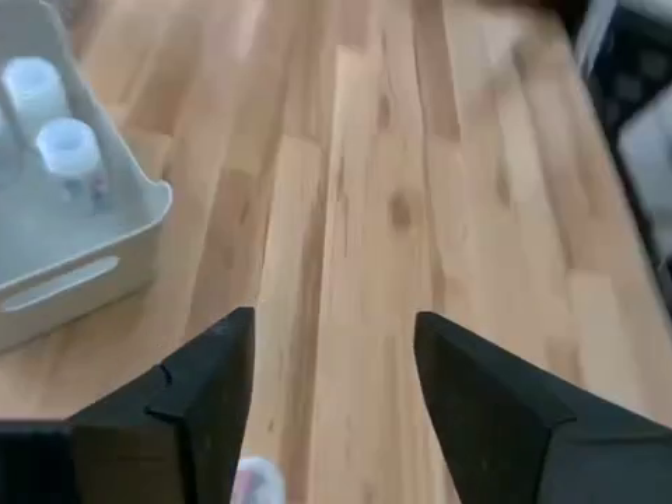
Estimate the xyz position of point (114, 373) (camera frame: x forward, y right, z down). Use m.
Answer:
(0.270, -0.138, 0.075)

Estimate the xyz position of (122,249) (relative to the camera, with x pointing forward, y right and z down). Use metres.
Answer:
(0.234, -0.114, -0.001)

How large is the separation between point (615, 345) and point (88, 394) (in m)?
0.410

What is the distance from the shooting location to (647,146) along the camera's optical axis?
1815 mm

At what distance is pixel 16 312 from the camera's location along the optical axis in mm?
223

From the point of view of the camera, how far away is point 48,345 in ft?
0.868

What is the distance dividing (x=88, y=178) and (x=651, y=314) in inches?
18.92

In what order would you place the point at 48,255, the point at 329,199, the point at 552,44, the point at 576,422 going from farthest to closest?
the point at 552,44, the point at 329,199, the point at 48,255, the point at 576,422

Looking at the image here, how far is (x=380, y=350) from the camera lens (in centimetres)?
33.6

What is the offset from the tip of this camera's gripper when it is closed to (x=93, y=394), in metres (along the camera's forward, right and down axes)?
(0.150, -0.147, 0.066)

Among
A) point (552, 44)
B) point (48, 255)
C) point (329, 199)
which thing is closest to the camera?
point (48, 255)

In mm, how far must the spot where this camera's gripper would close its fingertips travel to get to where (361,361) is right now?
226

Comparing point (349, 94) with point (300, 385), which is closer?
point (300, 385)

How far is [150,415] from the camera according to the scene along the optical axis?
2.31 inches

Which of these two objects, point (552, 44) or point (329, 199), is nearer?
point (329, 199)

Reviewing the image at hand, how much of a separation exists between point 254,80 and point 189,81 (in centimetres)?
6.0

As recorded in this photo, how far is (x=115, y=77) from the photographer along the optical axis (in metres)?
0.379

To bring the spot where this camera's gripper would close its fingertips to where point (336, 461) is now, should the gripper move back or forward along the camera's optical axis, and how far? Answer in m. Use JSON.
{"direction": "forward", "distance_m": 0.181}

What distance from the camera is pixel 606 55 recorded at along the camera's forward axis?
2.194 feet

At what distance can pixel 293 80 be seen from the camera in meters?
0.442

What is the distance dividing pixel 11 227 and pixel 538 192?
0.458 meters

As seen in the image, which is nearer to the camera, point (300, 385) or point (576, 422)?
point (576, 422)

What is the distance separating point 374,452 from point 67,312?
21.3cm

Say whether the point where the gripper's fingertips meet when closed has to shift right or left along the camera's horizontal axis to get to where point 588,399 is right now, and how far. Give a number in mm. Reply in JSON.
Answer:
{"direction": "right", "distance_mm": 35}

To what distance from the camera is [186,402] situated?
2.48 inches

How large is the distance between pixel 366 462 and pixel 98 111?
0.289m

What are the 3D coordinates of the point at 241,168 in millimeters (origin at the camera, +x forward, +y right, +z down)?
(375, -80, -70)
